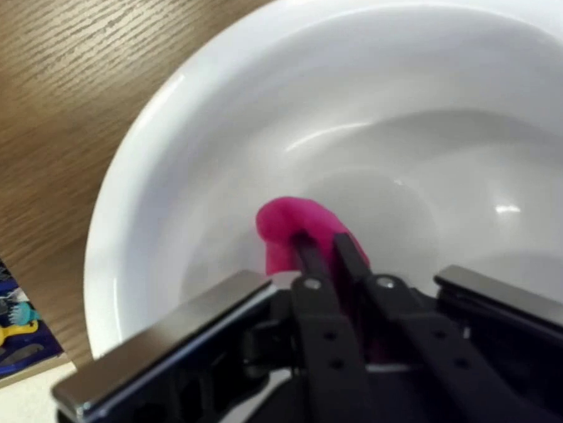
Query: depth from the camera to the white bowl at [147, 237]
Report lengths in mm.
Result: Approximately 159 mm.
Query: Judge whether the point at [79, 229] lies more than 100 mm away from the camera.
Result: yes
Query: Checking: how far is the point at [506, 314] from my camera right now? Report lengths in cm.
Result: Close to 11.5 cm.
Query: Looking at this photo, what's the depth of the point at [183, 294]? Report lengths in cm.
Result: 18.7 cm.
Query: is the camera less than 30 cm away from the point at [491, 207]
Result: yes
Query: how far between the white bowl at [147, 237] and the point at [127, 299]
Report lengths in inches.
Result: It's about 0.9 in.
